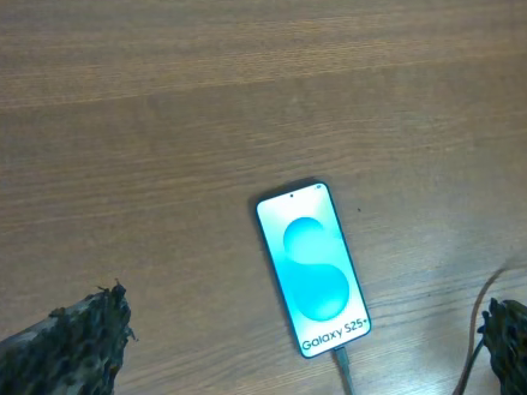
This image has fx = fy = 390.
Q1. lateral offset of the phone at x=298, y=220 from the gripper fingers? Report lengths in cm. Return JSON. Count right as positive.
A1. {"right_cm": -1.5}

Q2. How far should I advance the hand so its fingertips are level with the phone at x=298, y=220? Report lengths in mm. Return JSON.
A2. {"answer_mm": 249}

